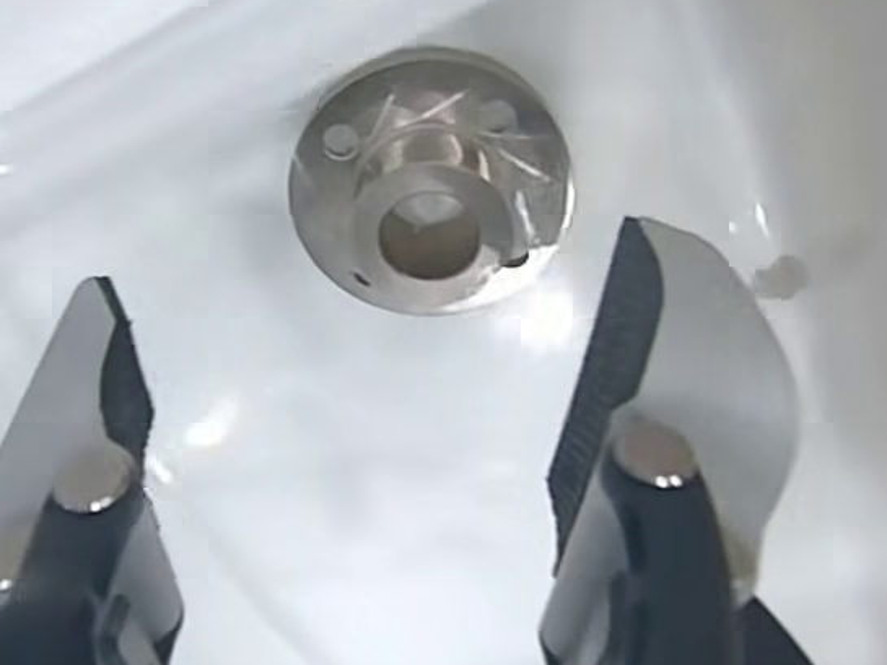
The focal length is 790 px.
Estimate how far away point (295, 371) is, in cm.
20.7
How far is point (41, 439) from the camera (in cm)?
9.3
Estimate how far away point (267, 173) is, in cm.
17.7
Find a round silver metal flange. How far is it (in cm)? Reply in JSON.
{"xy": [427, 184], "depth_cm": 14.7}
